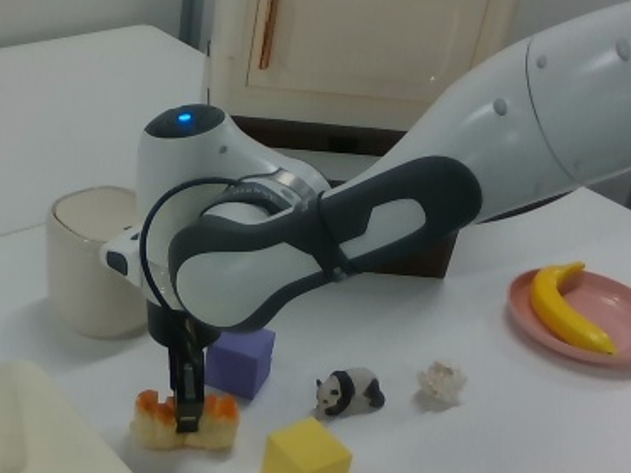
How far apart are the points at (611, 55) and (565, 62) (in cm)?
2.8
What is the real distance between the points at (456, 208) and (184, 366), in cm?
37.2
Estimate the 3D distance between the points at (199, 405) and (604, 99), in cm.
48.6
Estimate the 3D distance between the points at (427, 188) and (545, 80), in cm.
10.0
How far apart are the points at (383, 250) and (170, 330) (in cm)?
29.3
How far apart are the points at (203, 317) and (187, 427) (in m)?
0.285
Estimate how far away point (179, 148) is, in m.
0.855
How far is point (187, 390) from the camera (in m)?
0.991
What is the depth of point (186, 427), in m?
1.066
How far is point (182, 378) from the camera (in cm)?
100.5
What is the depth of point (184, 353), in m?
0.987
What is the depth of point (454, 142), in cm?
69.8
